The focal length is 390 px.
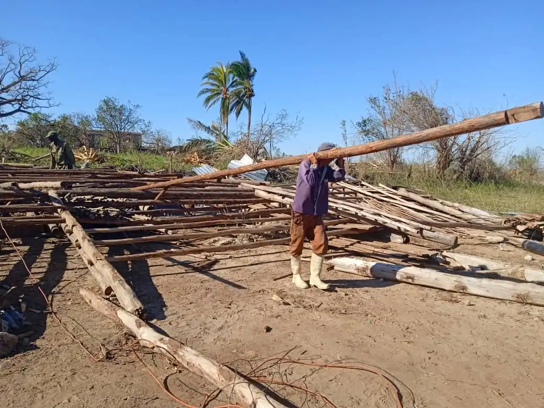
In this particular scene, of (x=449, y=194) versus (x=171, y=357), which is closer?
(x=171, y=357)

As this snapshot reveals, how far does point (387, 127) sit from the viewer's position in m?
17.2

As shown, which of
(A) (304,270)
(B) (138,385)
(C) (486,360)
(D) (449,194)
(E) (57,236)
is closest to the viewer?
(B) (138,385)

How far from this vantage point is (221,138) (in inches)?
834

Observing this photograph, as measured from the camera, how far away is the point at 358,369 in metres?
2.84

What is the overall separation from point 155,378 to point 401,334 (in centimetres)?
213

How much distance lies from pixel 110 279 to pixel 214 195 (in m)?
4.01

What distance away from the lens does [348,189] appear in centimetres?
948

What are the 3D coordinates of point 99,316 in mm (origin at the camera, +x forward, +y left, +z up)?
(3646, 1635, -1066)

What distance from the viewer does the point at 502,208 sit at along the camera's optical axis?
10602 millimetres

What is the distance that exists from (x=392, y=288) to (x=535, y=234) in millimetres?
4466

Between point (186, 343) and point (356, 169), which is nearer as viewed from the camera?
point (186, 343)

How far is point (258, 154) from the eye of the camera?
54.7ft

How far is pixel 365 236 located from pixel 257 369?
4.51 meters

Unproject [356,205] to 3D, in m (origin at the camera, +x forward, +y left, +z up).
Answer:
(6.65, -1.46, -0.03)

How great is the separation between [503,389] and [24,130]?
30.0 m

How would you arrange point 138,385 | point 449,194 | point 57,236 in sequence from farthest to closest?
point 449,194 → point 57,236 → point 138,385

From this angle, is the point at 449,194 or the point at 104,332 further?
the point at 449,194

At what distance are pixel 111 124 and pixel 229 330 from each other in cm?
2747

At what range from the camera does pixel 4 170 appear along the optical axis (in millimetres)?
8773

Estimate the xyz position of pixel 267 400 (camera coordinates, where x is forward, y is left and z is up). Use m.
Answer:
(2.20, 0.03, -1.12)

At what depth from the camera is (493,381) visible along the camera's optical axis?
2.73 meters

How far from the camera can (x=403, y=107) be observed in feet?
53.6
